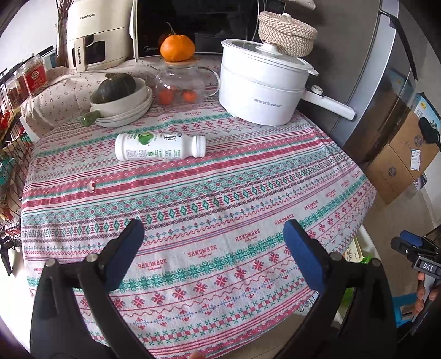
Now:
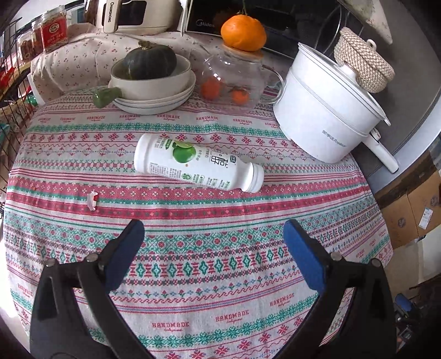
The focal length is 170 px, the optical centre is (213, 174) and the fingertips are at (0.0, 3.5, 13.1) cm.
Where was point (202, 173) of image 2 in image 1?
[160, 148]
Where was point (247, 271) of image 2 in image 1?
[208, 212]
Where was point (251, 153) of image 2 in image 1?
[201, 133]
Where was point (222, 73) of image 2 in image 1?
[169, 82]
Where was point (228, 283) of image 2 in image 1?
[193, 223]
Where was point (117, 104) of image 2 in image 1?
[98, 123]
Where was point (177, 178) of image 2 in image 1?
[145, 156]
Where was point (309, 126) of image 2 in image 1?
[244, 100]
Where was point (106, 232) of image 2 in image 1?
[102, 203]
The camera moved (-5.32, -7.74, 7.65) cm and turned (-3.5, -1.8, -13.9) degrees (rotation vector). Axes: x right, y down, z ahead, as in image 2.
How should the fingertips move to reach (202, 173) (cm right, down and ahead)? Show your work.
Same point in image 1: (160, 148)
Lens distortion: small
Corrected for the turn = (160, 148) rotated by (3.5, 1.8, 13.9) degrees = (174, 126)
Shift in y = 126 − 173 = -47 px
Pixels from centre = 126 − 174 = -48 px
Depth = (focal length × move down − pixels from centre × move ahead) / shift = (170 × (-7.74) − (-48) × 7.65) / (-47) = (-1315.8 − (-367.2)) / (-47) = -948.6 / (-47) = 20.2 cm
Right of the camera = (x − centre x) × depth / focal length = (202 − 213) × 20.2 / 170 = -1.3 cm
Down from the camera = (y − centre y) × depth / focal length = (173 − 174) × 20.2 / 170 = -0.1 cm
From the fingertips = (right, down, depth) − fingertips = (-1.3, -0.1, 20.2) − (0.0, 3.5, 13.1) = (-1.3, -3.6, 7.1) cm
Would closing now pinch that exact spot? no
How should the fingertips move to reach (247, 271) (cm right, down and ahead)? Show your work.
Same point in image 1: (208, 212)
Lens distortion: too large to triangulate
Estimated depth ≈ 17.8 cm
Right of the camera ≈ 4.2 cm
Down from the camera ≈ 11.7 cm
From the fingertips = (right, down, depth) − fingertips = (4.2, 11.7, 17.8) − (0.0, 3.5, 13.1) = (4.2, 8.2, 4.7) cm
Would closing now pinch that exact spot? no
